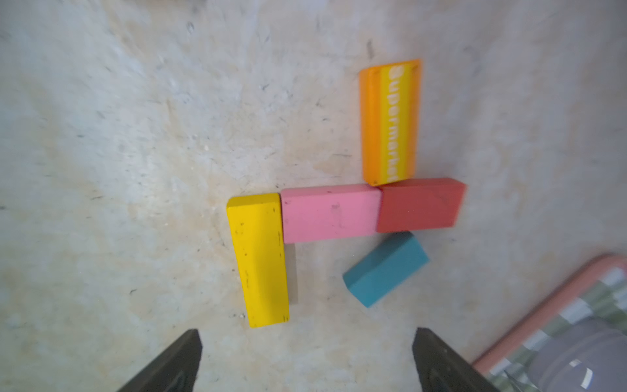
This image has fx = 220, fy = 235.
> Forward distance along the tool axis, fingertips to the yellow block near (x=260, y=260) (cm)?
4.3 cm
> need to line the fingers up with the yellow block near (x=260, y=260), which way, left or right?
Left
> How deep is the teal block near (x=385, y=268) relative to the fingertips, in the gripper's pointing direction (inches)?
2.3 in
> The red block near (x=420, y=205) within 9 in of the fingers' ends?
Yep
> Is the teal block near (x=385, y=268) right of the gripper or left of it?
Right
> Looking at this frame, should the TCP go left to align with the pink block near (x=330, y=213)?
Nope
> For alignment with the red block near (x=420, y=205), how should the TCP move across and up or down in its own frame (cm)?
6.8 cm to the right, then 2.6 cm up
